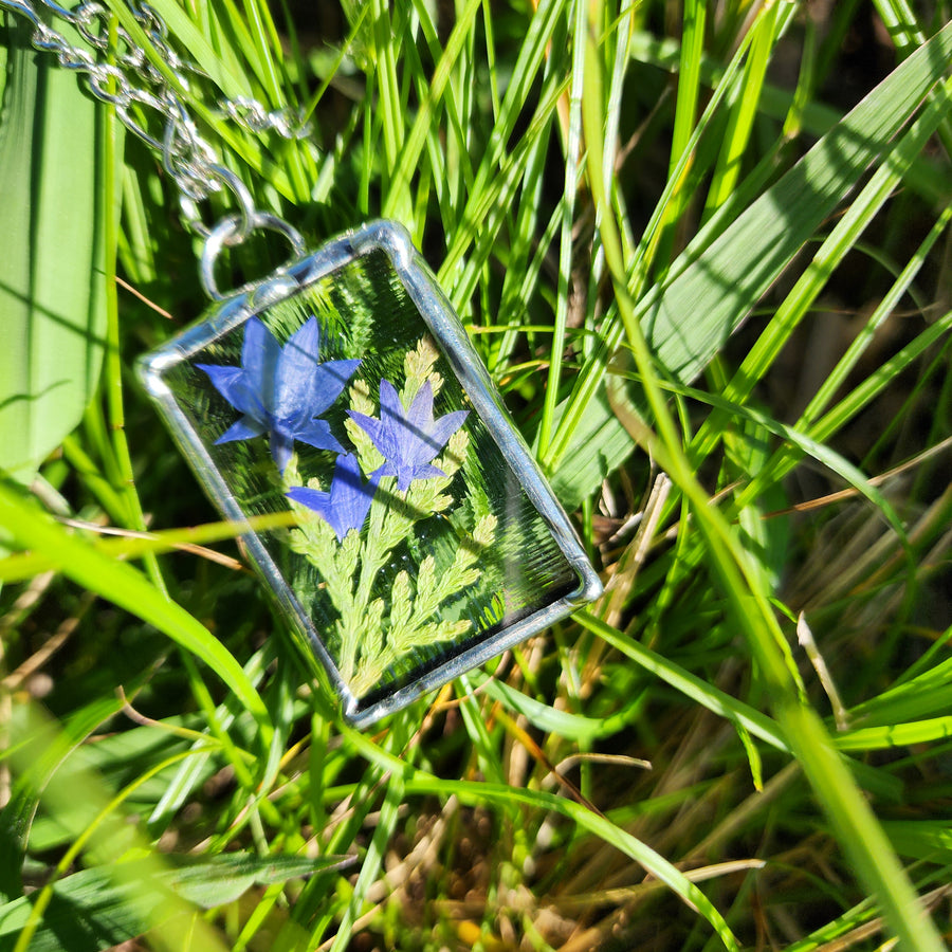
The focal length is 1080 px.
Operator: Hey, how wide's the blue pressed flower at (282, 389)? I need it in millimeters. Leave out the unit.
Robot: 13
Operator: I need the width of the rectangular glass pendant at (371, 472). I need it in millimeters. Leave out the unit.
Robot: 24
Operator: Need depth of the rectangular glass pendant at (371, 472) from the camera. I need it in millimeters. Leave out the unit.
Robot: 91
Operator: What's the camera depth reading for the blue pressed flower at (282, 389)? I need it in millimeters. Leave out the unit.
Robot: 89
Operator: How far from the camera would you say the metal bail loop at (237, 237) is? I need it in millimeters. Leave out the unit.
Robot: 95
